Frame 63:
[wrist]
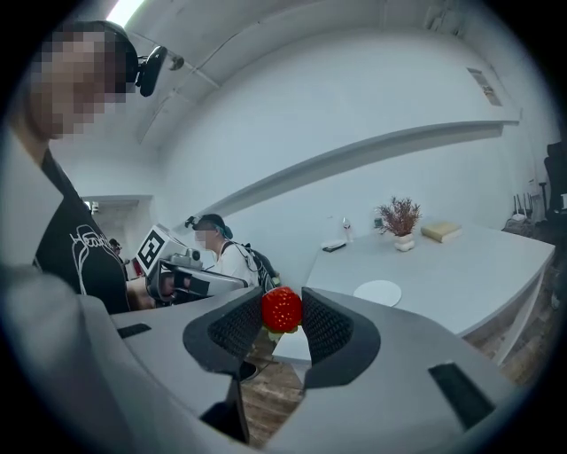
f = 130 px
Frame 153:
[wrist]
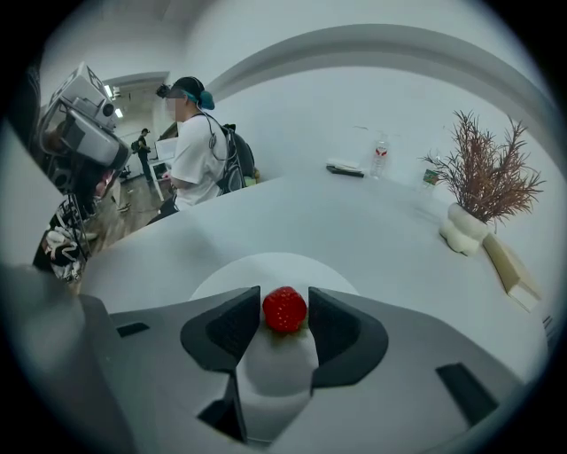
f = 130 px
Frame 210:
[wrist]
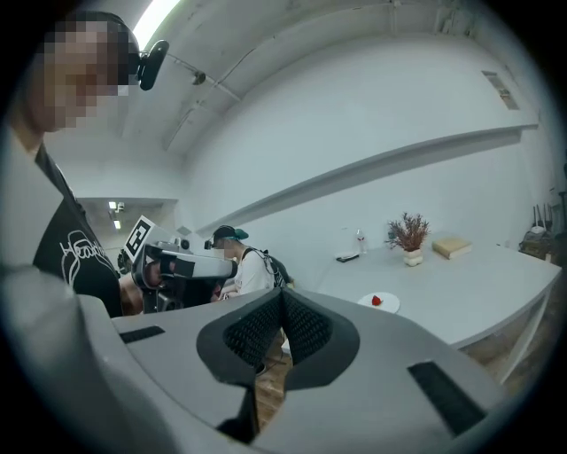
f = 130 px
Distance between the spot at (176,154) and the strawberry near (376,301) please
Close to 340.0 cm.
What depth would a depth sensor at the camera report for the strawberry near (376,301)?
Maybe 37.8 cm.
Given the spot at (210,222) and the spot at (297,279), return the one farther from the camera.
The spot at (210,222) is further away.
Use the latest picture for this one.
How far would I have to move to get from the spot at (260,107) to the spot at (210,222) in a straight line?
Best guess: 165.7 cm.
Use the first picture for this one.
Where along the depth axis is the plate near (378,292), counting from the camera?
About 35.2 cm from the camera.
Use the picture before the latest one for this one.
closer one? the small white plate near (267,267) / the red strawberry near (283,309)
Closer: the red strawberry
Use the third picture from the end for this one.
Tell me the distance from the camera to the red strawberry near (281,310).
It's roughly 9.8 cm from the lens.
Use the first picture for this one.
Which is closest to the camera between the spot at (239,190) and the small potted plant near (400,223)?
Going with the small potted plant near (400,223).
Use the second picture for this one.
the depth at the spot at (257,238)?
Its depth is about 17.8 cm.
